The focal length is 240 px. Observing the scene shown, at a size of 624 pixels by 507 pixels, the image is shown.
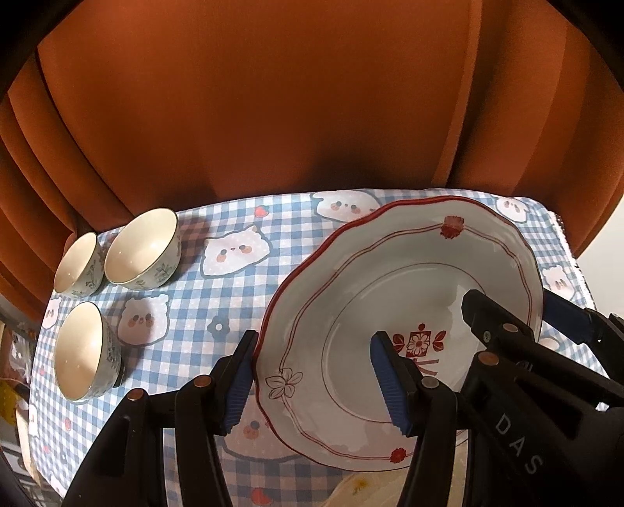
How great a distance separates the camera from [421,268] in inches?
4.64

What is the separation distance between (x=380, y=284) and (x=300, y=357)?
0.173ft

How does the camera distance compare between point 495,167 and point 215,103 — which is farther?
point 495,167

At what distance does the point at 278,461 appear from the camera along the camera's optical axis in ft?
0.573

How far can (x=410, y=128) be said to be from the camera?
27.5 cm

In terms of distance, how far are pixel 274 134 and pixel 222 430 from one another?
33.0cm

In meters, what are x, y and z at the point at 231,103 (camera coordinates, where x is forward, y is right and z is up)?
(0.235, -0.105, 0.213)

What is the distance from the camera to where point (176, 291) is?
28.6 centimetres

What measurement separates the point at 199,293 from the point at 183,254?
8.1cm

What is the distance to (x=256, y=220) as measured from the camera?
1.155ft

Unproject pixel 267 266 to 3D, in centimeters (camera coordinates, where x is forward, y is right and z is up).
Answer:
(30.1, -6.0, 0.7)

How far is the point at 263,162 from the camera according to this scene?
0.327m

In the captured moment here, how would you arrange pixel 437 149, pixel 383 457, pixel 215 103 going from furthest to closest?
pixel 437 149 → pixel 215 103 → pixel 383 457

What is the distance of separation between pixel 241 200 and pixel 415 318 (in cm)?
33.3

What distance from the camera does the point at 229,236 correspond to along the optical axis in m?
0.336

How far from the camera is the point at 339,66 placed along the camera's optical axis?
202 millimetres

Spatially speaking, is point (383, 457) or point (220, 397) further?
point (383, 457)
